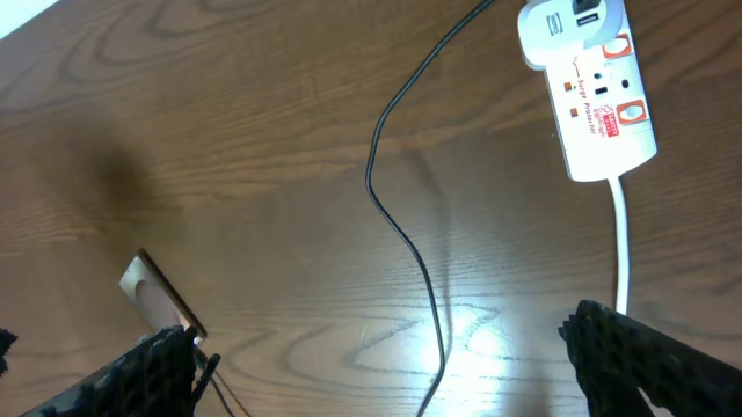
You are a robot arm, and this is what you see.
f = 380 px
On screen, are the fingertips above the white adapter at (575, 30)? No.
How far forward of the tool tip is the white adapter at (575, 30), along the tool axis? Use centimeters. Looks like 23.4 cm.
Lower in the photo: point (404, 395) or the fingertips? Point (404, 395) is lower in the photo.
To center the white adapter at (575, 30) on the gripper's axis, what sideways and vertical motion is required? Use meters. Move the gripper 0.152 m right and 0.075 m up.
